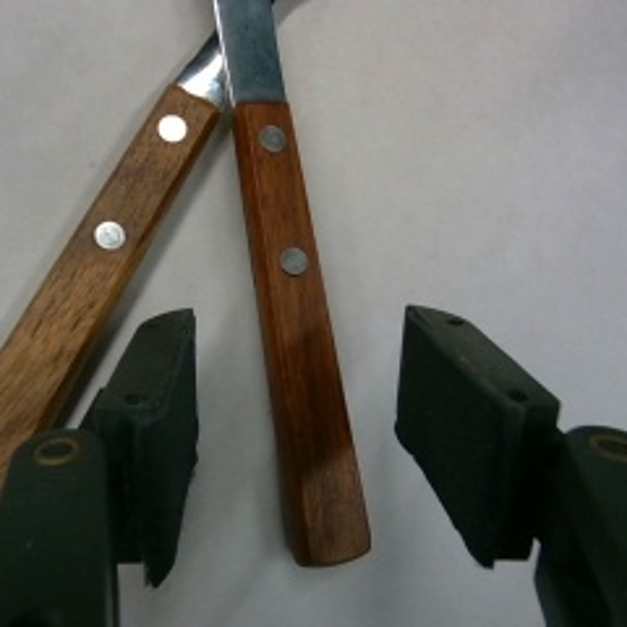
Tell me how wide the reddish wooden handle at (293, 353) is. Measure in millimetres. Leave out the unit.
15

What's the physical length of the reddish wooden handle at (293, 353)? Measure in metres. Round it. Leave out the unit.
0.10

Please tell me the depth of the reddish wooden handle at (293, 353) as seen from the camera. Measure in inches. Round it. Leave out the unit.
5

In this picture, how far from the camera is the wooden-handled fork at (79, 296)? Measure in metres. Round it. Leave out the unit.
0.11

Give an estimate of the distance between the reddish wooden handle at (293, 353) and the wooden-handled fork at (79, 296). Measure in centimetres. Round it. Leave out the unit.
4

